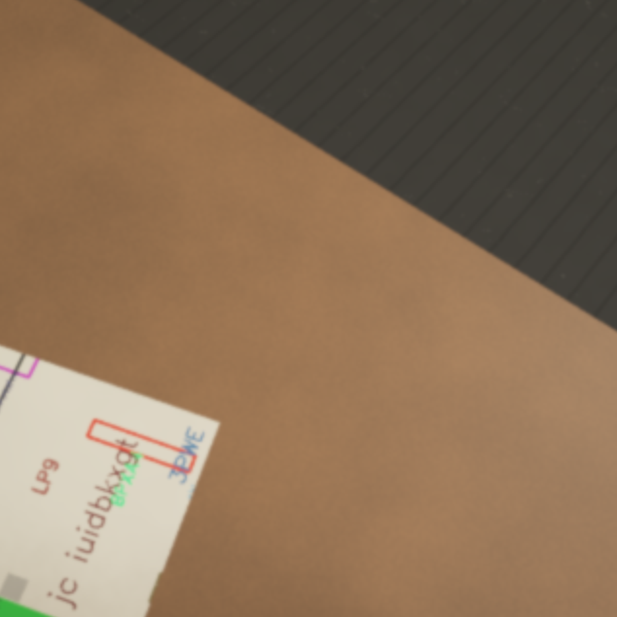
Prompt: Tell me how far into the scene the spot at <267, 489> sits, measured from the camera. (in m) Digits only.
Response: 0.136

Prompt: What distance is the spot at <450, 452> from the camera at (m)? Digits only.
Response: 0.144

Prompt: From the camera, how far is the spot at <259, 125> (m)? Digits only.
Response: 0.174

